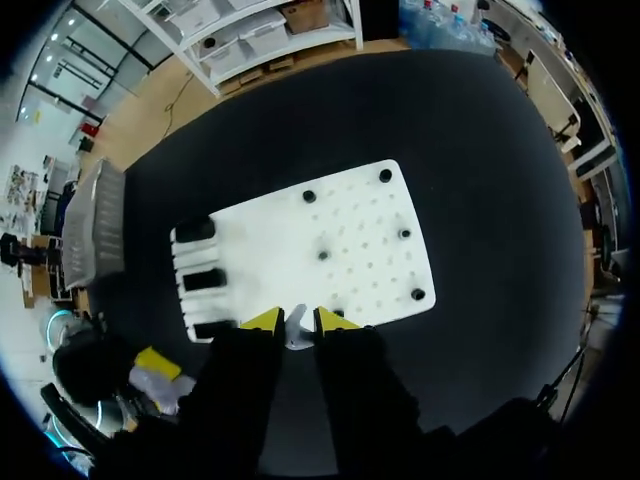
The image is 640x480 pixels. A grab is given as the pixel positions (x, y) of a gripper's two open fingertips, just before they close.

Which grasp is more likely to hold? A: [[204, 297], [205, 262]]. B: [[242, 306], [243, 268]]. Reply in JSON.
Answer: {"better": "A", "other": "misses"}

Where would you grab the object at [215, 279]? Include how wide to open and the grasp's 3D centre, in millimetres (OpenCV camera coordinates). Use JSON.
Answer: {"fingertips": [[205, 262], [212, 297]], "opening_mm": 42, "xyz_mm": [-114, 54, 222]}

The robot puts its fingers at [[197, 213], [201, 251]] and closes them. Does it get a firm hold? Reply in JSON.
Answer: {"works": true}

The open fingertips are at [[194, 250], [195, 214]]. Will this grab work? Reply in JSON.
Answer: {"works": true}

